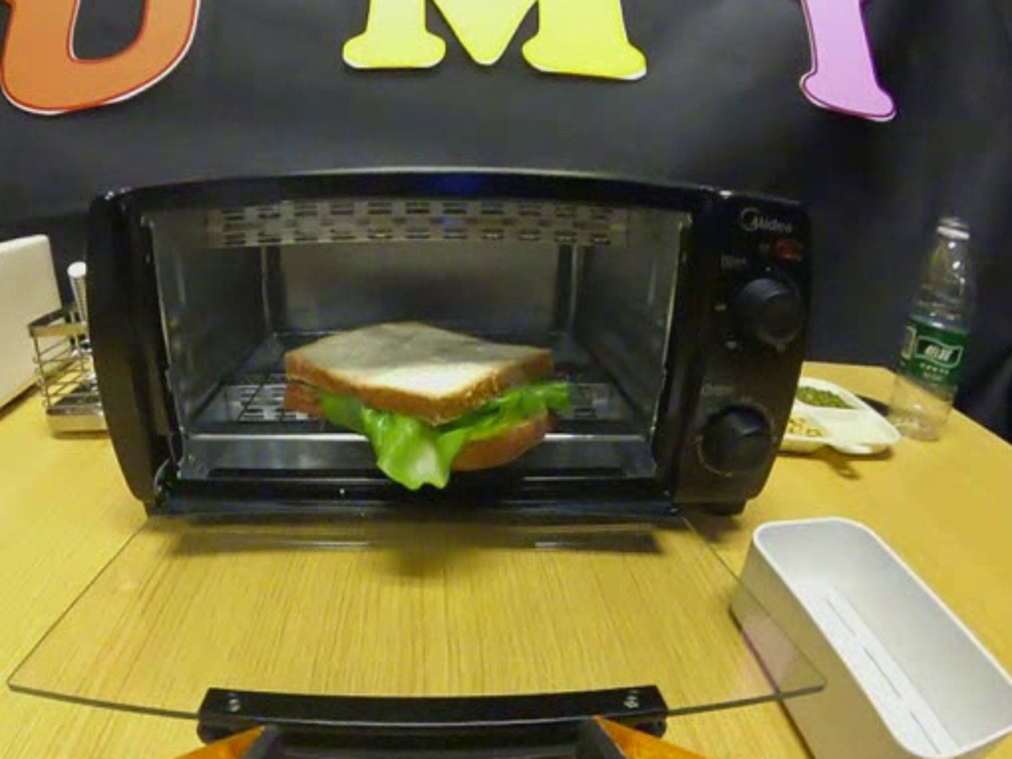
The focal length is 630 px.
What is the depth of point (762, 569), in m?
0.23
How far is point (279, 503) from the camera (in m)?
0.31
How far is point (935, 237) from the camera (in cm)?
36.3
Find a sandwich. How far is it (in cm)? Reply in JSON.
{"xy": [450, 398], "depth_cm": 26.9}
